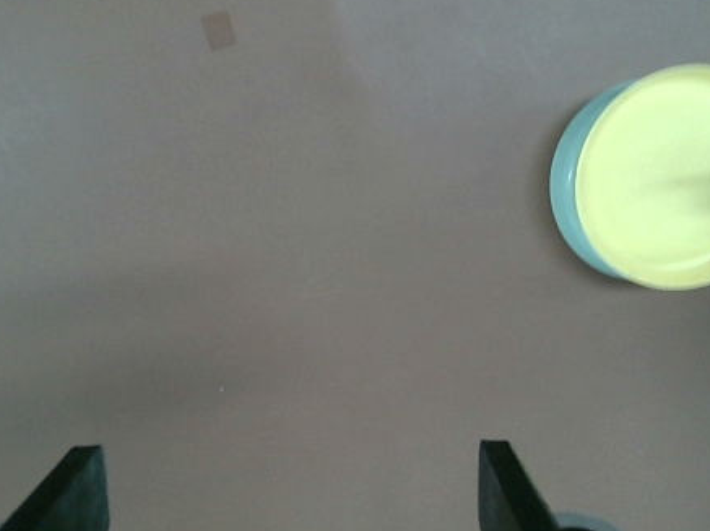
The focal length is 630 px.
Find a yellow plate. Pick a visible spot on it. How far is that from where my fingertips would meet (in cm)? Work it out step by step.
Where the fingertips would meet: pixel (295, 454), depth ≈ 16.4 cm
Yellow plate: pixel (681, 161), depth ≈ 55.2 cm
Forward = object depth − fingertip depth = 55.2 − 16.4 = 38.8 cm
Right of the fingertips ≈ 31.6 cm
Down from the fingertips ≈ -11.1 cm
Total distance = √(forward² + right² + down²) = √(38.8² + 31.6² + (-11.1)²) = 51.3 cm
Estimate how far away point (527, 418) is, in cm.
58.8
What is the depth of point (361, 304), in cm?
56.8
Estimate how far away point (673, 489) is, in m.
0.602
